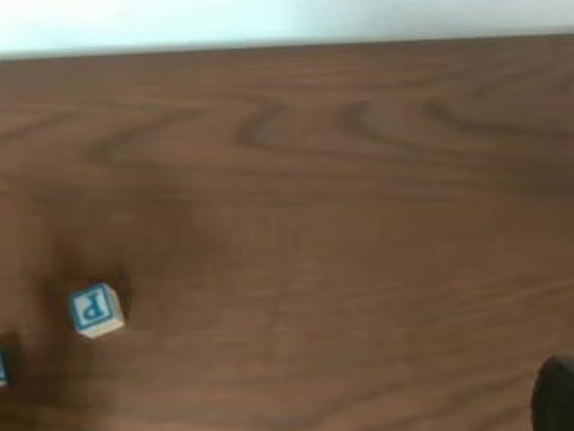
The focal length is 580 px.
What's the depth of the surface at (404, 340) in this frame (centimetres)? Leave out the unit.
45.5
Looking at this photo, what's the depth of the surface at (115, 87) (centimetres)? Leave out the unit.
53.5
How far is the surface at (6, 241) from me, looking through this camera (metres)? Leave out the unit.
0.484
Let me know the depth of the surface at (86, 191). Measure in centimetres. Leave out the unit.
49.9
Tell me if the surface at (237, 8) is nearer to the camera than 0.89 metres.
yep
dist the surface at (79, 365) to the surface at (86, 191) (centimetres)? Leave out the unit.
14.8
